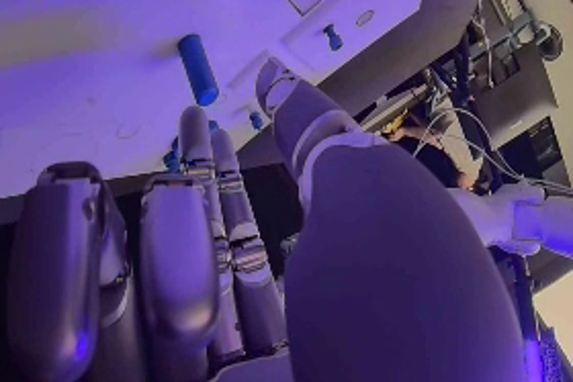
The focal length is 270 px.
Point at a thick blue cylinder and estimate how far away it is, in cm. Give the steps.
Pixel: (191, 50)
Opposite edges: (186, 35), (210, 103)
Size in the image = √((210 − 186)² + (103 − 35)²) = 72 px
True size ≈ 4.7 cm
Depth = focal length × true size / size in the image = 270 × 4.7 / 72 = 17.6 cm
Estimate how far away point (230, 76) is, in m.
0.255
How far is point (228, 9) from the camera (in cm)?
17.8
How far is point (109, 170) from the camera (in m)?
0.269
